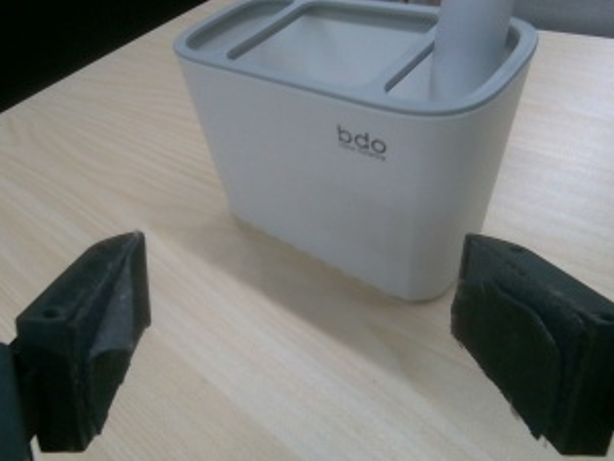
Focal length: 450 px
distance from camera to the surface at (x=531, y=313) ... 0.081 m
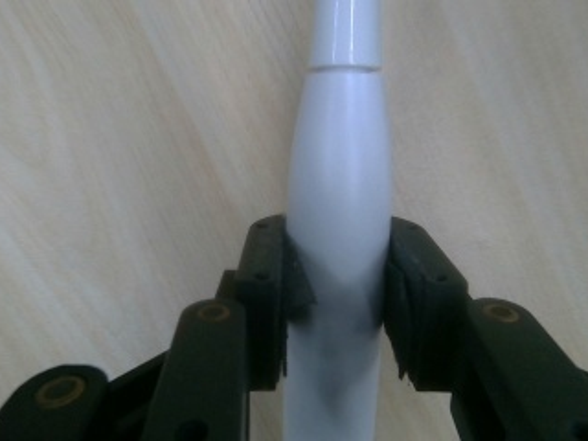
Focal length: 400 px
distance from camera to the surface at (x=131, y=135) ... 0.127 m
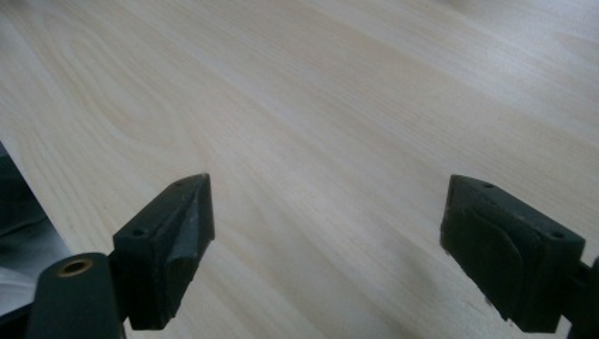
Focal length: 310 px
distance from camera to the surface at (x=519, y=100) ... 0.154 m
